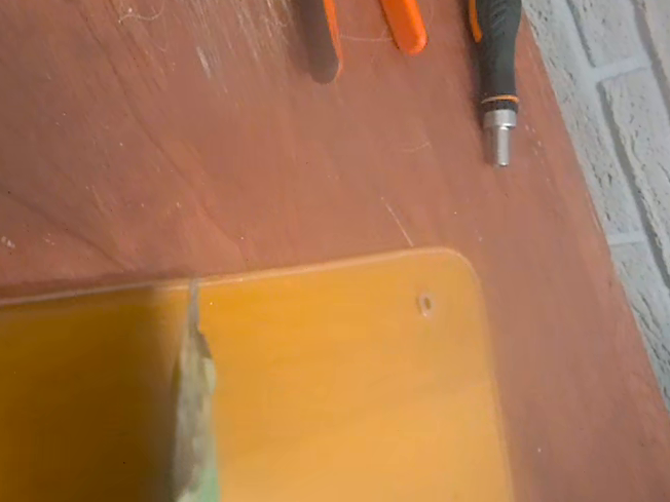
what depth is the point at column 540, row 32 at About 673 mm
Quick sanity check: the point at column 6, row 352 more than 200 mm out from the camera? Reply YES or NO. NO
Depth reading at the point at column 223, row 206? About 352 mm
In this image, is the point at column 96, row 474 over 60 mm away from the camera? Reply YES or NO. YES
Distance, the point at column 223, row 206 to the point at column 96, row 474? About 231 mm
What distance separates the point at column 328, row 371 from the camera? About 187 mm
Tell me the distance from the viewpoint to the point at column 620, row 403. About 644 mm
